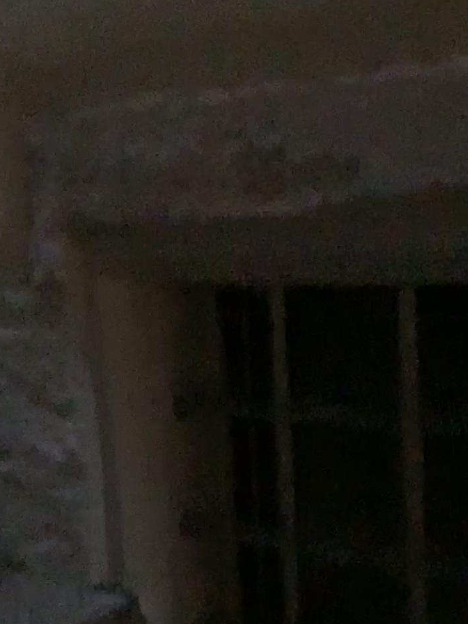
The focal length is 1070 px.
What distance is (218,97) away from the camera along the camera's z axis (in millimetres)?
1131

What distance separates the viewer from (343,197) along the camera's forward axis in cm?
106

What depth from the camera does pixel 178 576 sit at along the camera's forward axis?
1398 millimetres

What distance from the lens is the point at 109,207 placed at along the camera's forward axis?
4.13ft

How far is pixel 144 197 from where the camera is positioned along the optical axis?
4.02ft

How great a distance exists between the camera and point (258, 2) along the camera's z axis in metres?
1.08

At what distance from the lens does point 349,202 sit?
106cm

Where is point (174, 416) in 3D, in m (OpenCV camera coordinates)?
(-0.08, 0.14, 1.39)

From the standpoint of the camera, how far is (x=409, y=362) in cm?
114

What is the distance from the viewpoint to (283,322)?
4.16 ft
